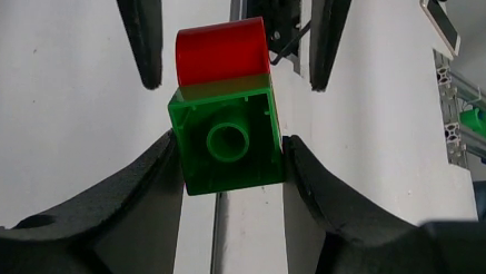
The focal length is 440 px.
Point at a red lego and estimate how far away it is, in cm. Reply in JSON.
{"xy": [221, 54], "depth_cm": 14.8}
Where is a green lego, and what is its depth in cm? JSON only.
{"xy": [227, 143], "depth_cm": 13.6}
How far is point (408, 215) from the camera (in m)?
0.67
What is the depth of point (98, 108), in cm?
37.9
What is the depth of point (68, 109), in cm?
36.2
